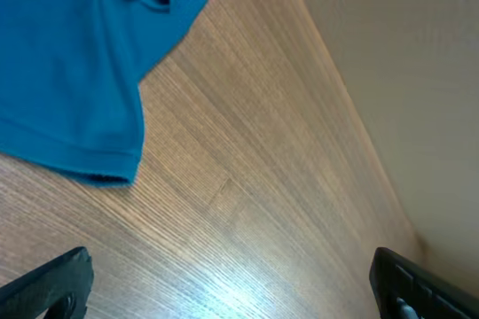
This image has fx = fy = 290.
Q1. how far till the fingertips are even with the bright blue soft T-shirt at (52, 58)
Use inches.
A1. approximately 5.0 in

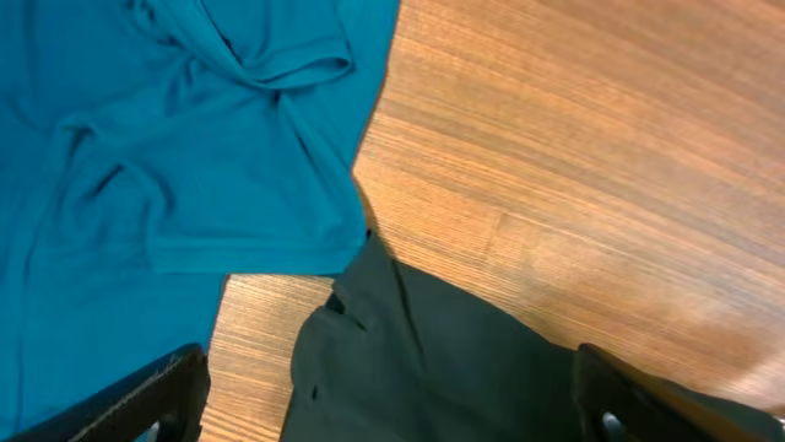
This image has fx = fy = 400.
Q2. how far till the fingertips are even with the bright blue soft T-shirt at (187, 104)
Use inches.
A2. approximately 8.6 in

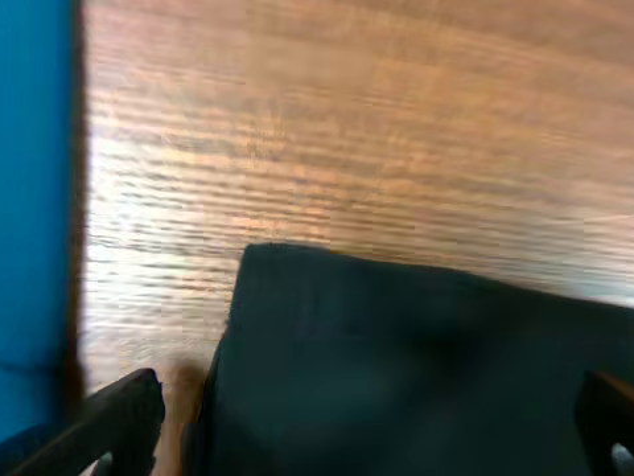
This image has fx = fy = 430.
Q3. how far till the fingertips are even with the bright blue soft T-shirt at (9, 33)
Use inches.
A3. approximately 1.4 in

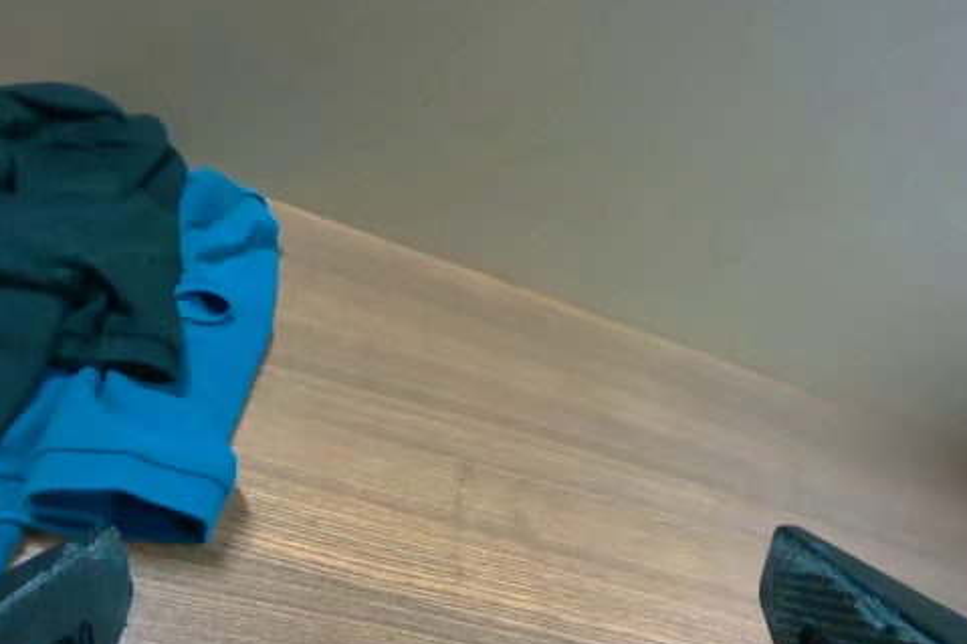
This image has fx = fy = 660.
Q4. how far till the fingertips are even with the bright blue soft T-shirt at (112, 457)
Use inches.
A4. approximately 5.7 in

